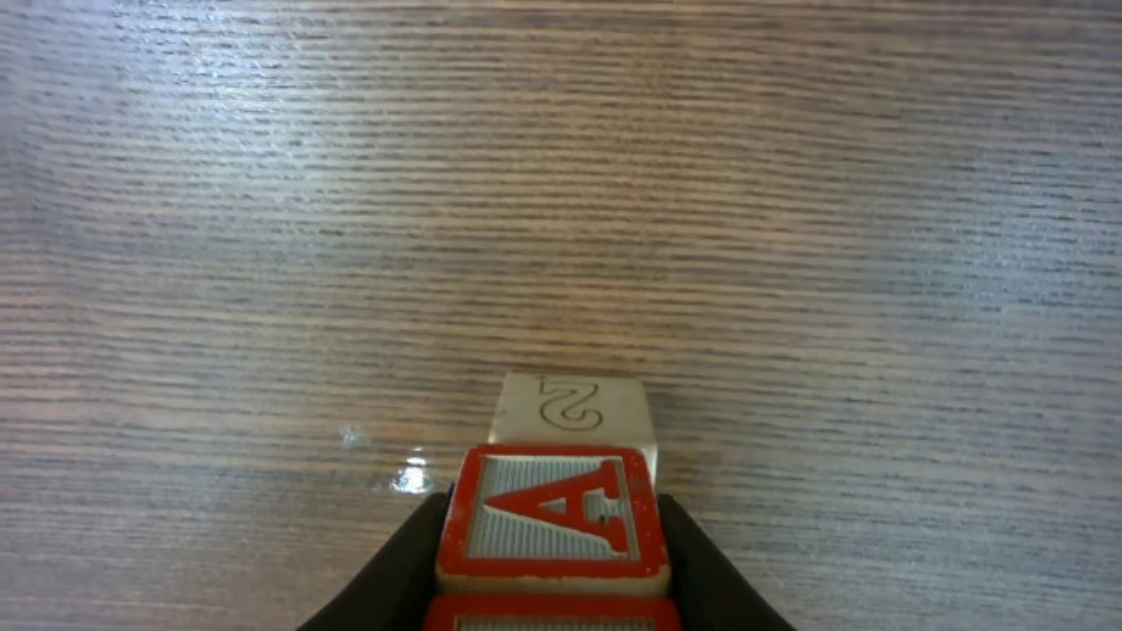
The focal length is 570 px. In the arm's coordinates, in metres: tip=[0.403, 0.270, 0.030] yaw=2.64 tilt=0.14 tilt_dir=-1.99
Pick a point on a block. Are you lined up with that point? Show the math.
Block: pixel (551, 526)
Spot straight below the gripper: (558, 416)
Gap right in the picture ≈ 0.000 m
Gap up in the picture ≈ 0.011 m, after correcting for the viewing angle (in raw pixels, the point is below the landing spot)
Picture right, in the arm's axes = (cos(yaw), sin(yaw)) = (cos(2.64), sin(2.64)) = (-0.877, 0.481)
Picture up, in the arm's axes = (-sin(yaw), cos(yaw)) = (-0.481, -0.877)
Move = gap right × picture right + gap up × picture up = 0.000 × (-0.877, 0.481) + 0.011 × (-0.481, -0.877) = (-0.005, -0.010) m
Target = tip + move = (0.403, 0.270) + (-0.005, -0.010) = (0.398, 0.260) m
Length of the move = √((-0.005)² + (-0.010)²) = 0.011 m
Lined up (within 0.02 m)? 0.011 < 0.02, so yes
